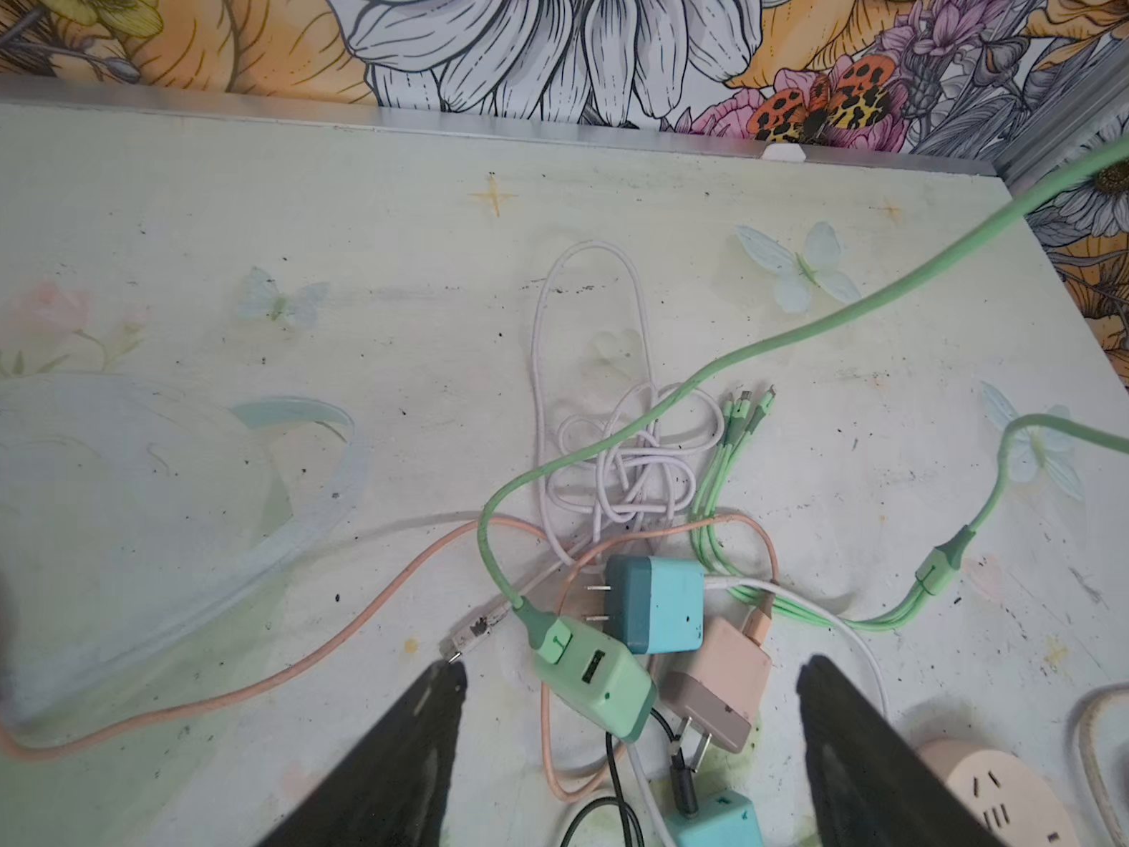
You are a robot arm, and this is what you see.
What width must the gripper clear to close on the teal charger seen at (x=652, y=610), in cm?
4.8 centimetres

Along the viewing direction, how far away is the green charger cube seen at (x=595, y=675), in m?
0.204 metres

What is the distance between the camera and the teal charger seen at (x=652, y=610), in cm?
22.8 centimetres

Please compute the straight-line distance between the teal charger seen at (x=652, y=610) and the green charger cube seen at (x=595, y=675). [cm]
3.9 centimetres

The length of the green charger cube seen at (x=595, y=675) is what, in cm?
4.4 centimetres

